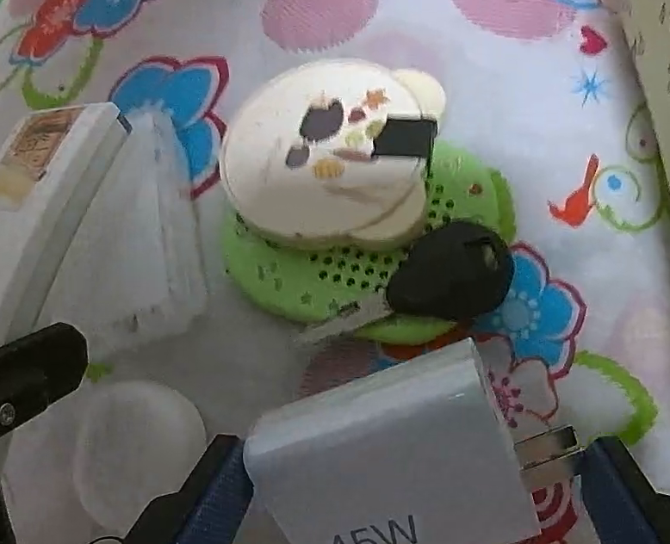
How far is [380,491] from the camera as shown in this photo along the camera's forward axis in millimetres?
105

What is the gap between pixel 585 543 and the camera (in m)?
0.14

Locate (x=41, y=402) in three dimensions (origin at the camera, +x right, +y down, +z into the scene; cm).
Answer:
(-7.3, 3.0, 11.3)

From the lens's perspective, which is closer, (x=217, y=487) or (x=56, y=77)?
(x=217, y=487)

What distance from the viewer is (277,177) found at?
17.8 cm

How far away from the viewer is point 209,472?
0.10 meters

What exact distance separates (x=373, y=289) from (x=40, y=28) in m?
0.28

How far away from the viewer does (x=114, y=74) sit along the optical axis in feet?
0.79

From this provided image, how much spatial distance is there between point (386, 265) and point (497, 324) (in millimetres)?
41

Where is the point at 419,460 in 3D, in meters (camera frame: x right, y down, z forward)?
(0.017, 0.039, 0.103)

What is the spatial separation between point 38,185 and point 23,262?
0.077 ft

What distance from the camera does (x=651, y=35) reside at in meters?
0.15

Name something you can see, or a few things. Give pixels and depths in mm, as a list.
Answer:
- cream round case (328, 164): 175 mm
- green perforated mat (456, 197): 173 mm
- black-headed key (447, 281): 157 mm

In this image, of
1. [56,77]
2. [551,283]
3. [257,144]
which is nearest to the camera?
[551,283]

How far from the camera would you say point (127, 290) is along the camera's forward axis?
0.16m

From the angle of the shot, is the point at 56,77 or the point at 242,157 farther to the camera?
the point at 56,77

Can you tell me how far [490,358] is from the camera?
16.2cm

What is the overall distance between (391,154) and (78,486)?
0.16m
